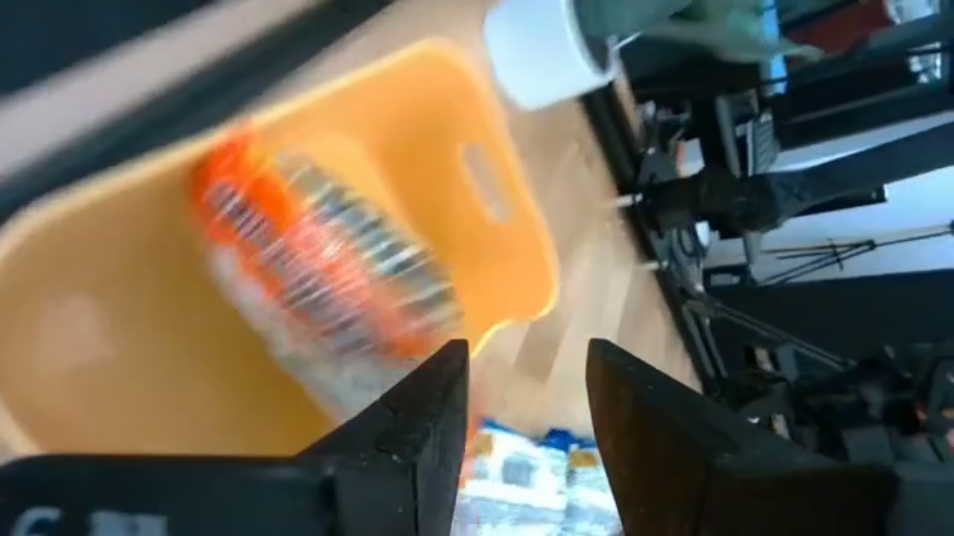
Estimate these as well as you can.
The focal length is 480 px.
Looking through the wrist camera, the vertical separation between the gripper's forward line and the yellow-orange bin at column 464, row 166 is 2 cm up.
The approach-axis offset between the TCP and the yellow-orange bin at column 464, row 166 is 17 cm.
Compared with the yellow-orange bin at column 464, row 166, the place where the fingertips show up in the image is lower.
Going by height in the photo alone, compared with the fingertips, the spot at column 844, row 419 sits lower.
